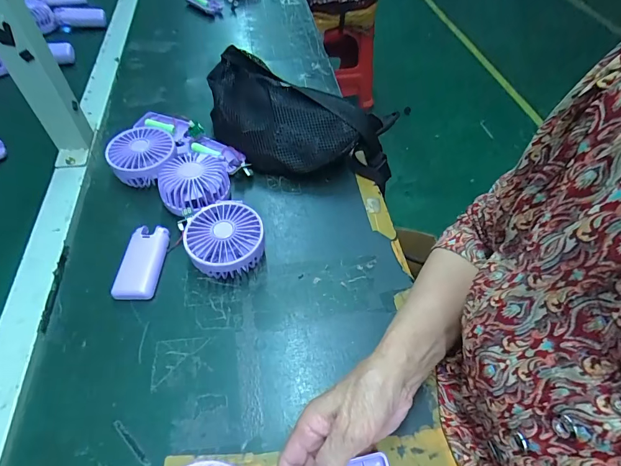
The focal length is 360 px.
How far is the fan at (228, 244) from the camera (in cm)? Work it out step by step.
Edges: (182, 239), (264, 239)
Real size ≈ 9.4 cm
Size in pixels = 264 - 182 = 82 px
Distance from the camera = focal length · real size / size in pixels = 360 · 9.4 / 82 = 41.3 cm
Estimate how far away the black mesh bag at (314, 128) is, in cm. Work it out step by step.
Edges: (211, 94), (389, 166)
Real size ≈ 27.2 cm
Size in pixels = √((389 - 211)² + (166 - 94)²) = 192 px
Distance from the camera = focal length · real size / size in pixels = 360 · 27.2 / 192 = 51.0 cm
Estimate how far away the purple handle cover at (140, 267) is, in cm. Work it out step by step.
Edges: (158, 226), (132, 300)
Real size ≈ 8.9 cm
Size in pixels = √((158 - 132)² + (300 - 226)²) = 78 px
Distance from the camera = focal length · real size / size in pixels = 360 · 8.9 / 78 = 41.1 cm
